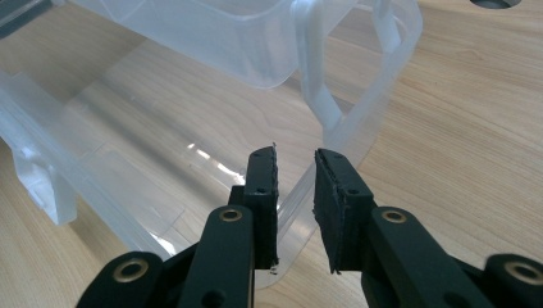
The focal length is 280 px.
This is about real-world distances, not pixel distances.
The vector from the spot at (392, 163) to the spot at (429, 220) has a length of 48 millimetres.
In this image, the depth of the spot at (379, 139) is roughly 228 millimetres.
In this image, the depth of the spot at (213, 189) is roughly 228 millimetres.
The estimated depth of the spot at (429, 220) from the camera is 190 millimetres.
